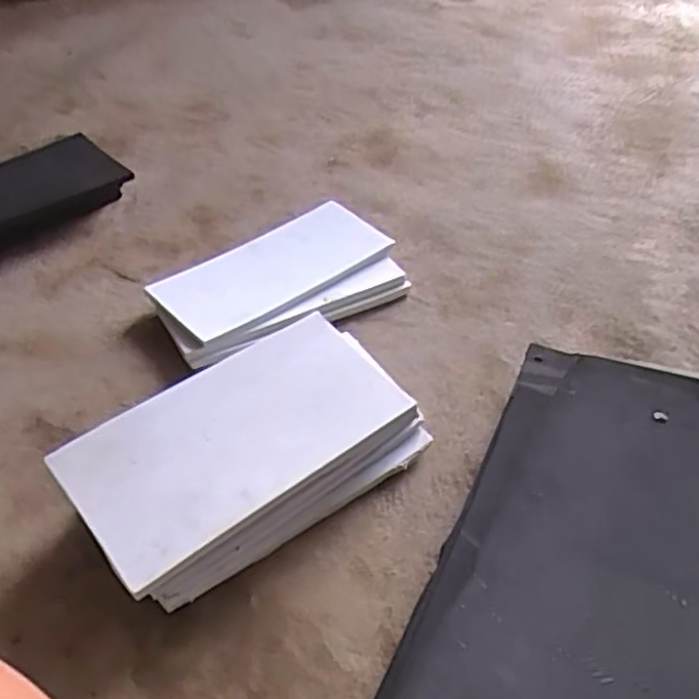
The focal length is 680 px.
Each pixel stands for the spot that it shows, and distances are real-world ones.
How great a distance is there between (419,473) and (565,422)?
0.471ft

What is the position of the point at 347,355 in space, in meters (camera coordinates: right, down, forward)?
(-0.001, 0.005, 0.641)

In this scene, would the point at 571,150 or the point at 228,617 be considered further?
the point at 571,150

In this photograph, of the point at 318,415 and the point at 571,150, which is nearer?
the point at 318,415

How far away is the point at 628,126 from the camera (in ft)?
3.85

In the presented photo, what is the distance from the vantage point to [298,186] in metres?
1.00

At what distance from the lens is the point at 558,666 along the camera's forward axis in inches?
18.64

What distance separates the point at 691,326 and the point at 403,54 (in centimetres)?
83.2

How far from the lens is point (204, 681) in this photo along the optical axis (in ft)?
1.72

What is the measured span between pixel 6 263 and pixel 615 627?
764 millimetres

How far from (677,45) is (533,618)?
4.650 ft

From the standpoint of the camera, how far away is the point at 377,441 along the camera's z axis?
2.018 feet

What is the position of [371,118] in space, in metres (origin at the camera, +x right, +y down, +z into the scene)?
(0.037, -0.384, 1.137)

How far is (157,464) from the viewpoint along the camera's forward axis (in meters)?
0.57

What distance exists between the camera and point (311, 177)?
1.02 metres

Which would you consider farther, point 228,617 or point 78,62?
point 78,62

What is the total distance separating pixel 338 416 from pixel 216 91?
0.78 m

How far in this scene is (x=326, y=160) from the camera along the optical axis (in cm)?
105.7

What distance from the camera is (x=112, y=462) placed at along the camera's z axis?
0.56 meters

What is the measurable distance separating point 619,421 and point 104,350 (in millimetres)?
534

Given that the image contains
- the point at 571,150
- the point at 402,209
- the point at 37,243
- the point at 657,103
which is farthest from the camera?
the point at 657,103

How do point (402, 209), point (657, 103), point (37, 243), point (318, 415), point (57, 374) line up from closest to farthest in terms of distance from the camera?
point (318, 415) < point (57, 374) < point (37, 243) < point (402, 209) < point (657, 103)

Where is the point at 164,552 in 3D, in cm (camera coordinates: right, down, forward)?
(-13.9, 15.3, 51.4)
